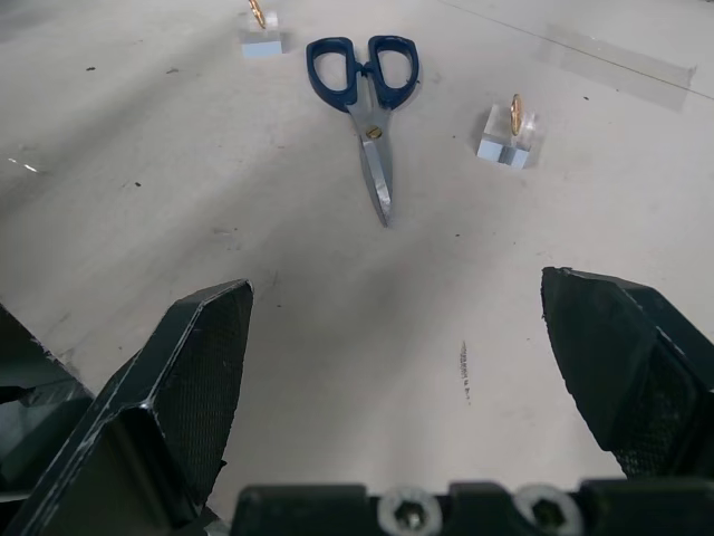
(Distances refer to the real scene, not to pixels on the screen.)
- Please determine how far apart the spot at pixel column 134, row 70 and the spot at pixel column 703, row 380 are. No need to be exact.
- about 36 cm
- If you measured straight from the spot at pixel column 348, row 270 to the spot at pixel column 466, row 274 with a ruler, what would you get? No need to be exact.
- about 6 cm
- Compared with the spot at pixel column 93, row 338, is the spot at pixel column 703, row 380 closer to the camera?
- yes
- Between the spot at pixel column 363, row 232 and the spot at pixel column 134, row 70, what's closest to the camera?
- the spot at pixel column 363, row 232
